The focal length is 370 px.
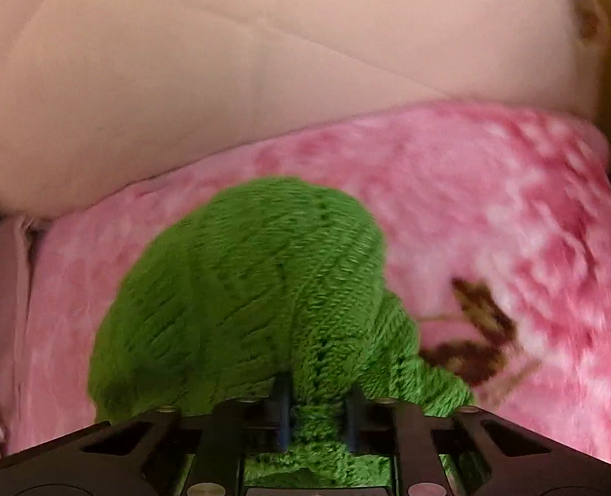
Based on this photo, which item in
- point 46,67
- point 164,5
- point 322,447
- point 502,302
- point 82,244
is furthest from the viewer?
point 82,244

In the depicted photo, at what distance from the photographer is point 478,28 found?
187 mm

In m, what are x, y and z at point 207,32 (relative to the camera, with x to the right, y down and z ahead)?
(-0.065, -0.148, 0.219)

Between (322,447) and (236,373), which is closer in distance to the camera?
(322,447)

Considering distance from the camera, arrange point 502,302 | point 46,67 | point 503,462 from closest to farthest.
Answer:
point 503,462 → point 502,302 → point 46,67

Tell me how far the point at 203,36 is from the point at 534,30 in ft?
0.727

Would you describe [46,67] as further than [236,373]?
Yes

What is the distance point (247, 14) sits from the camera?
20.4 centimetres

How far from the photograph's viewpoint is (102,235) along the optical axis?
1.288 ft

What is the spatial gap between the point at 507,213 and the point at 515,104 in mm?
85

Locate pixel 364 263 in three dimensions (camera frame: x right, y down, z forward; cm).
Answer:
(1.9, 0.5, 12.4)

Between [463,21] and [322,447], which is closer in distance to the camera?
[322,447]

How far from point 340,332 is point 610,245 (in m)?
0.163

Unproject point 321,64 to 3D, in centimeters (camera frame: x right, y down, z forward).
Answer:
(1.0, -12.1, 22.5)

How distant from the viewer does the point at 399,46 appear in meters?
0.204

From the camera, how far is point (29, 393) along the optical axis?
0.428 meters

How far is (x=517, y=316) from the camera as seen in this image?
0.523ft

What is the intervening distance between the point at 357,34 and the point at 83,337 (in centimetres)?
40.1

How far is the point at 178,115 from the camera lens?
290 mm

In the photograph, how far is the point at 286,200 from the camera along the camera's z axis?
13.4 centimetres

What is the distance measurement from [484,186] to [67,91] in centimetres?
35.9

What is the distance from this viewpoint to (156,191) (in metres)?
0.351

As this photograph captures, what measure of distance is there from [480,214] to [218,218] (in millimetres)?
133
